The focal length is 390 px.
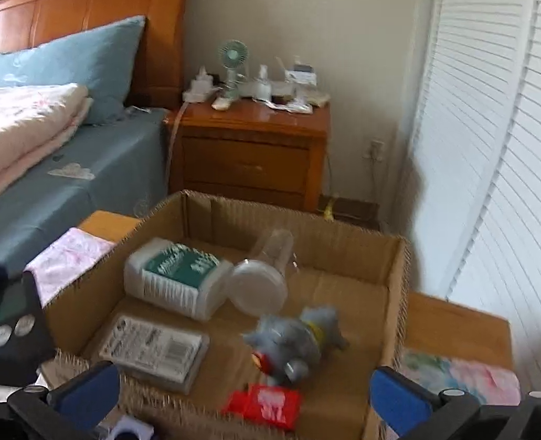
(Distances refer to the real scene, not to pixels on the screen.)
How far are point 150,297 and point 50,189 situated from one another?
590mm

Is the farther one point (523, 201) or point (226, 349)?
point (523, 201)

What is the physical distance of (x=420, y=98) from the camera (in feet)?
4.300

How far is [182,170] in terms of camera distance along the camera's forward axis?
119.8cm

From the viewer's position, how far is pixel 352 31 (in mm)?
1276

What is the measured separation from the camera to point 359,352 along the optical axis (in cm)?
32.0

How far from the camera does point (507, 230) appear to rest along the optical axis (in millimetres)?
568

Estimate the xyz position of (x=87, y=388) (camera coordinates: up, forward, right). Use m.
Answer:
(-0.047, 0.096, -0.052)

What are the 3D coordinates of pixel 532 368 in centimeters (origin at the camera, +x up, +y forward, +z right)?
(-18.3, 41.2, 35.9)

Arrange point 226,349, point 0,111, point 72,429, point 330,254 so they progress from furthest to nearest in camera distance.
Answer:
point 0,111 > point 330,254 > point 226,349 > point 72,429

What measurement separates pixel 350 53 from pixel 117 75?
0.804m

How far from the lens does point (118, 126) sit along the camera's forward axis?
1102mm

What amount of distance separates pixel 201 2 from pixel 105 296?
1.287 metres

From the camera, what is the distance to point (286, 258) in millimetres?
365

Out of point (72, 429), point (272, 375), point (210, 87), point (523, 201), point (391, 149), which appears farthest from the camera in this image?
point (391, 149)

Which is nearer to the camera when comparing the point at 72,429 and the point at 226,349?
the point at 72,429

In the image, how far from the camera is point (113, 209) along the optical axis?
91.0 centimetres

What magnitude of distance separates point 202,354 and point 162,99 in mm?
1139

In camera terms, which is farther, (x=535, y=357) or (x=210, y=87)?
(x=210, y=87)

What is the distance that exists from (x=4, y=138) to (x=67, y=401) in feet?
3.081

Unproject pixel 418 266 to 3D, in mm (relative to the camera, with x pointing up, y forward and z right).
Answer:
(-132, 1125, 453)

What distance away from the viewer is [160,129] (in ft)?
3.719

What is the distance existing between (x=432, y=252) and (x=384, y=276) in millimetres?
696
